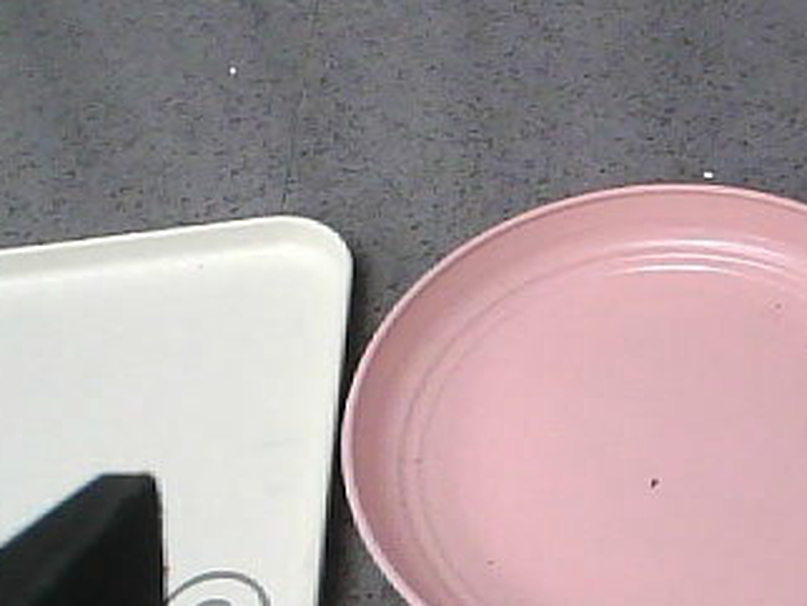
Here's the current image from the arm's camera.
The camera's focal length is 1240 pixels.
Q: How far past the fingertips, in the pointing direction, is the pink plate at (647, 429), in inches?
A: Approx. 10.1 in
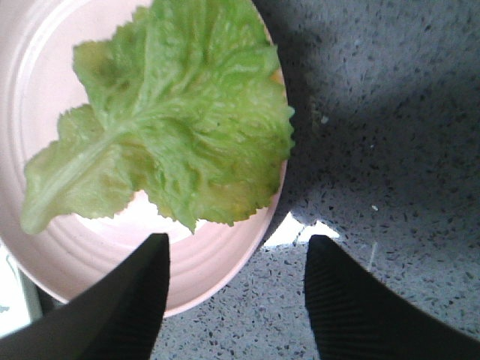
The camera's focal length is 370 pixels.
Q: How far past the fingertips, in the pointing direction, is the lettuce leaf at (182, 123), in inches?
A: Approx. 2.7 in
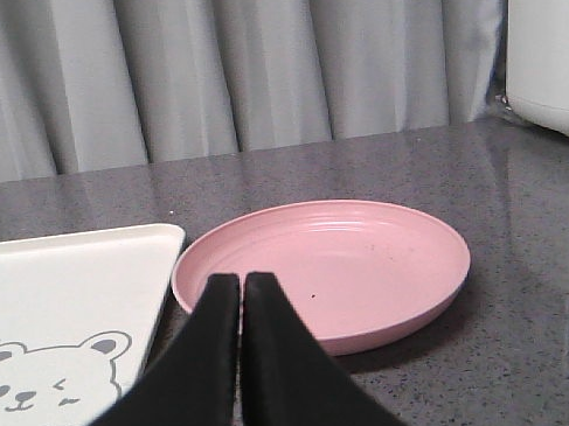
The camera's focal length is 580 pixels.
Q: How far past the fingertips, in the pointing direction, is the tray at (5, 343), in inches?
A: Approx. 9.0 in
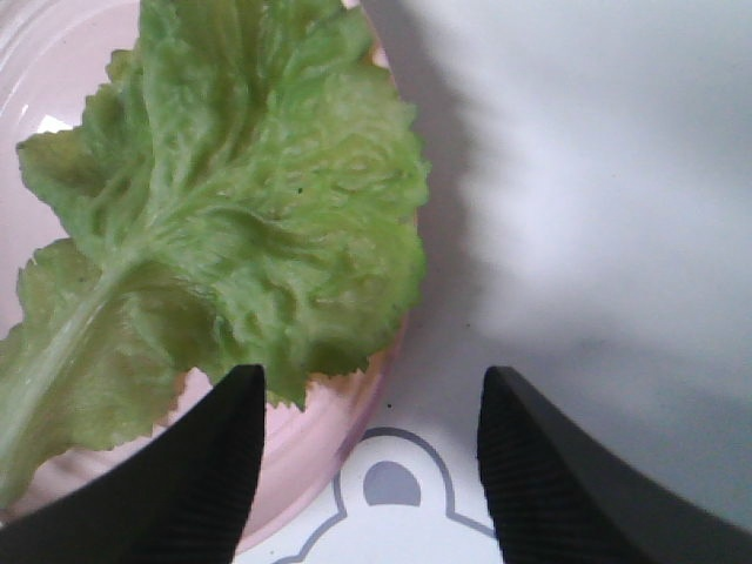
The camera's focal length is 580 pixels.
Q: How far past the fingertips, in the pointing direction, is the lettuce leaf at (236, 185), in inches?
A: Approx. 1.8 in
